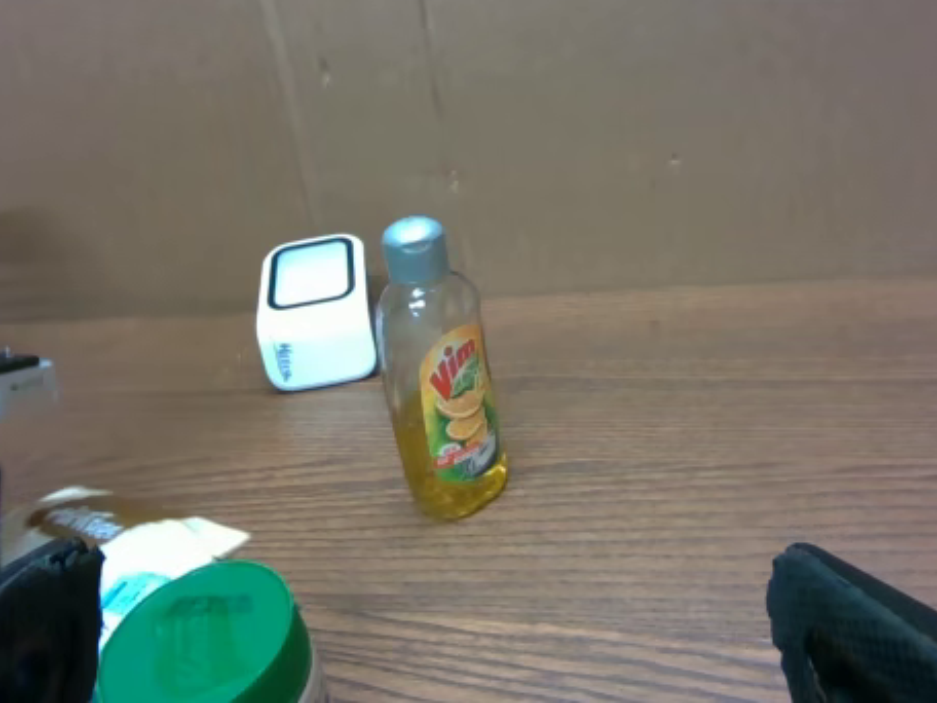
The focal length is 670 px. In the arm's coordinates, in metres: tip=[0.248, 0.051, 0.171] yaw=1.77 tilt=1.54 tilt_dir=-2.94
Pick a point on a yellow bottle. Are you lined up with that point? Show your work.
Yellow bottle: at (428, 313)
Spot straight below the gripper: below the picture
Offset right in the picture ≈ -0.023 m
Offset up in the picture ≈ 0.230 m
Picture right, in the arm's axes = (cos(yaw), sin(yaw)) = (cos(1.77), sin(1.77)) = (-0.198, 0.980)
Picture up, in the arm's axes = (-sin(yaw), cos(yaw)) = (-0.980, -0.198)
Move = offset right × picture right + offset up × picture up = -0.023 × (-0.198, 0.980) + 0.230 × (-0.980, -0.198) = (-0.221, -0.068) m
Goal = tip + move = (0.248, 0.051) + (-0.221, -0.068) = (0.027, -0.017) m
Distance to move = √((-0.221)² + (-0.068)²) = 0.231 m
Lined up (within 0.02 m)? 0.231 ≥ 0.02, so no
